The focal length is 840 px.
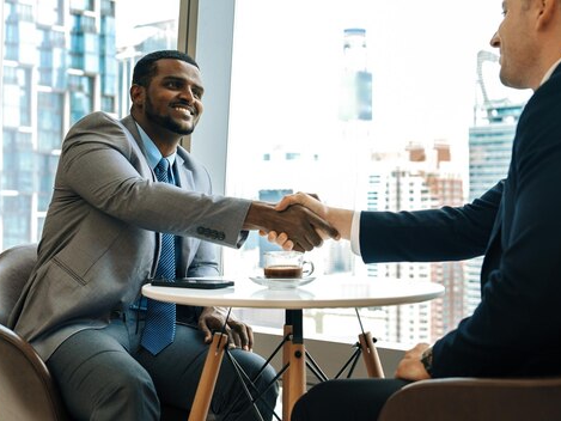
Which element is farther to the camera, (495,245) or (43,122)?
(43,122)

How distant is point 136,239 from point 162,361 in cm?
36

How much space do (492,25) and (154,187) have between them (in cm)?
139

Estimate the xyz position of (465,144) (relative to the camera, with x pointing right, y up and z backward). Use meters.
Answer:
(0.67, 0.24, -3.02)

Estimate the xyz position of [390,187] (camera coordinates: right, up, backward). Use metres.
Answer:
(0.43, 0.09, -3.23)

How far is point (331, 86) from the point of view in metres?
3.40

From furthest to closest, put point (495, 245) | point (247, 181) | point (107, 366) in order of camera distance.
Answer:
point (247, 181) > point (107, 366) > point (495, 245)

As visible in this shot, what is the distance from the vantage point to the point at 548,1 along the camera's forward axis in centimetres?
162

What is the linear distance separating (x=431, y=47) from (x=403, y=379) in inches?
69.1

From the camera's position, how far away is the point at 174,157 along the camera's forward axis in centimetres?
278

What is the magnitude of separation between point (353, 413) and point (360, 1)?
2.03 metres

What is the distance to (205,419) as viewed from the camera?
209 centimetres

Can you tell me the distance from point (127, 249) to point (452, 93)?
1369 millimetres

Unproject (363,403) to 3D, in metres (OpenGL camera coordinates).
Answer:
(0.16, -0.38, -1.66)

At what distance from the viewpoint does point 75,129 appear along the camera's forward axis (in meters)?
2.52

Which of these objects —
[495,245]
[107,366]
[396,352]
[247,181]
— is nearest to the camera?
[495,245]

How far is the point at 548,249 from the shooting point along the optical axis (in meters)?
1.36

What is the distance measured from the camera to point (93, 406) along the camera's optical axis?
2090mm

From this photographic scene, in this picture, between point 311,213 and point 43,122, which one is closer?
point 311,213

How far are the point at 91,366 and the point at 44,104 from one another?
2.07 m

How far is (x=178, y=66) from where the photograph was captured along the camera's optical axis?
2.78 m

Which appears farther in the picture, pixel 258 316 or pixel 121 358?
pixel 258 316

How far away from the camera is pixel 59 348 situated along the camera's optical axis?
2226 millimetres
